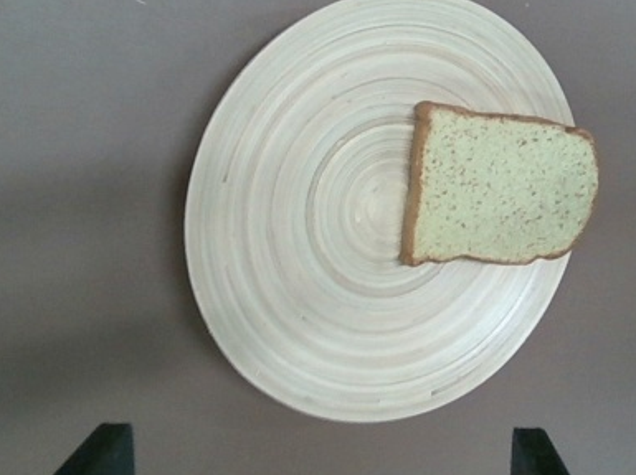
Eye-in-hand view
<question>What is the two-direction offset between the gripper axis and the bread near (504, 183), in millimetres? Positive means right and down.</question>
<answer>109, -47</answer>
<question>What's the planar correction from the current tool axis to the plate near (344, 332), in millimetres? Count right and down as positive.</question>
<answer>-5, 58</answer>
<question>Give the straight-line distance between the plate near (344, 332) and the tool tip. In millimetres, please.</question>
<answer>291</answer>
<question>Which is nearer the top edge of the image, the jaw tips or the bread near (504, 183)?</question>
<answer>the bread near (504, 183)</answer>
